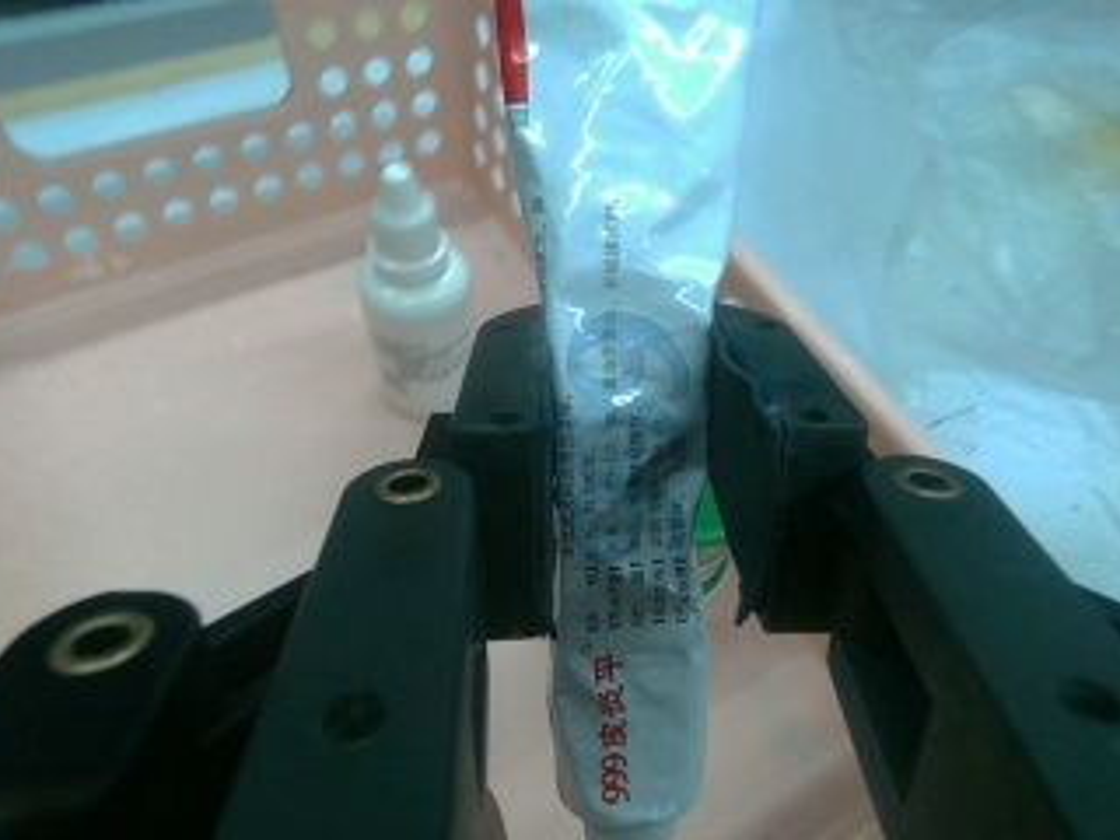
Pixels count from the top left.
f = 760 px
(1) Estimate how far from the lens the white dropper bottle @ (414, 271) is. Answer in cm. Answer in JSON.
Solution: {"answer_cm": 19}
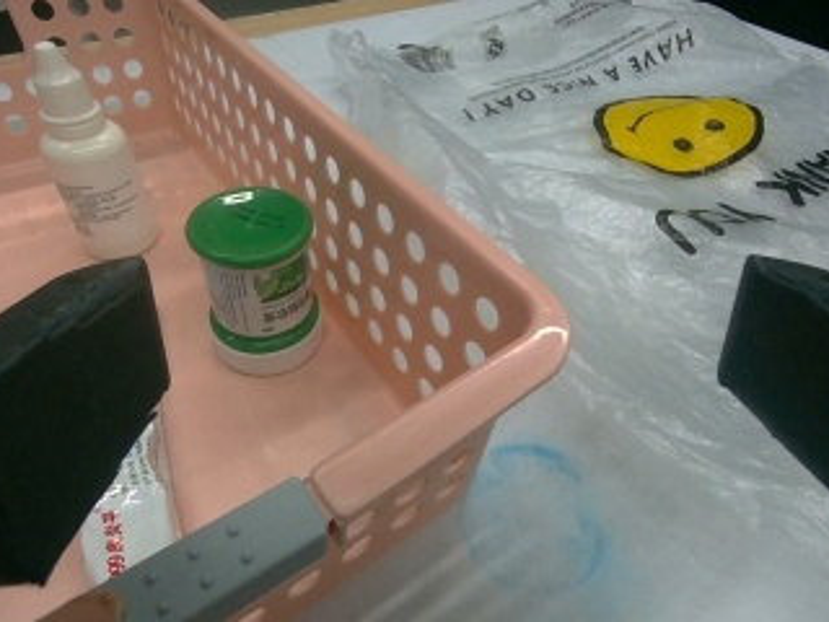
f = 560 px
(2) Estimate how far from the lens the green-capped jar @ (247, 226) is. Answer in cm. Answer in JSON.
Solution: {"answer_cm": 18}
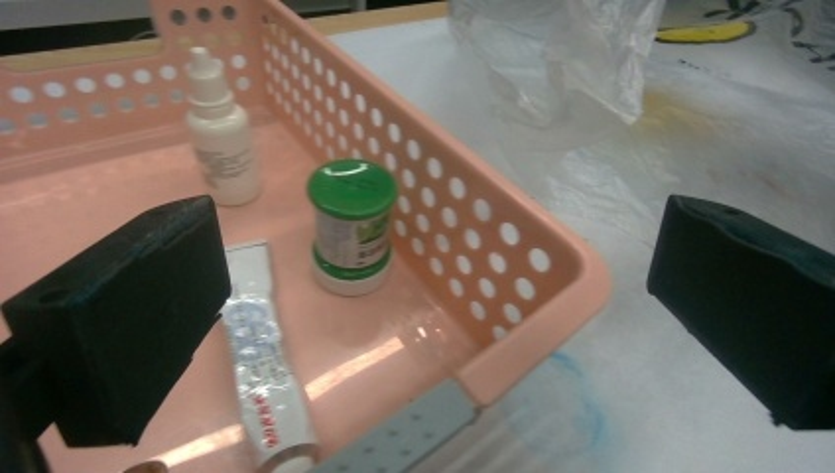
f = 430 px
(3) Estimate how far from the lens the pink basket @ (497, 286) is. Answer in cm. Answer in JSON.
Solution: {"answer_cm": 17}
